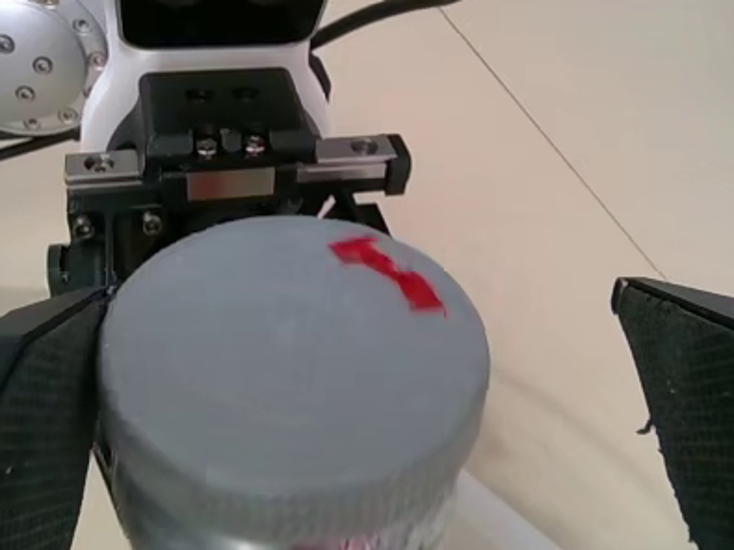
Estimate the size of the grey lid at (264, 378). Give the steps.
Physical span ≈ 4.5 cm
Opposite edges: (101, 378), (487, 378)
Span in the image = 487 - 101 = 386 px
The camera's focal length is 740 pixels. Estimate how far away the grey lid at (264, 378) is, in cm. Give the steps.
Distance from the camera = focal length * physical span / span in the image = 740 * 4.5 / 386 = 8.6 cm
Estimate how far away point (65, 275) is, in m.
0.151
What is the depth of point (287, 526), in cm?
7.4
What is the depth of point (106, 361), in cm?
8.5
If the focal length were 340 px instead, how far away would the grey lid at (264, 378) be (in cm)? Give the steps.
Distance from the camera = focal length * physical span / span in the image = 340 * 4.5 / 386 = 4.0 cm
